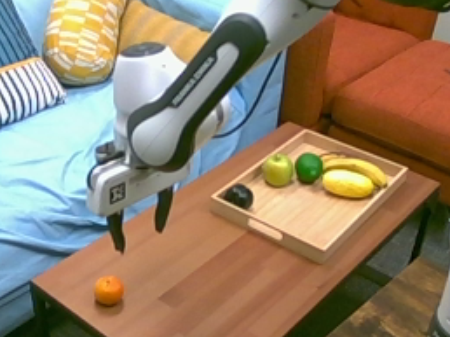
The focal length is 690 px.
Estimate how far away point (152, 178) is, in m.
1.123
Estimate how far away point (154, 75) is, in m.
0.991
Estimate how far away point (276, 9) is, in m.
0.811
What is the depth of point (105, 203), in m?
1.071
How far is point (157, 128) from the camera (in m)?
0.904
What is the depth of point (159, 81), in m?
0.996
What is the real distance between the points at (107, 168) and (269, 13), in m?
0.368
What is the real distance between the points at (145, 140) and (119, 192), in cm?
18.5
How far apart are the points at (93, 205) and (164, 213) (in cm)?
16.4
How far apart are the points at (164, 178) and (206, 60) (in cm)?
33.3
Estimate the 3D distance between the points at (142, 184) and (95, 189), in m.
0.086
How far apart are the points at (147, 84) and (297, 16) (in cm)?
26.1
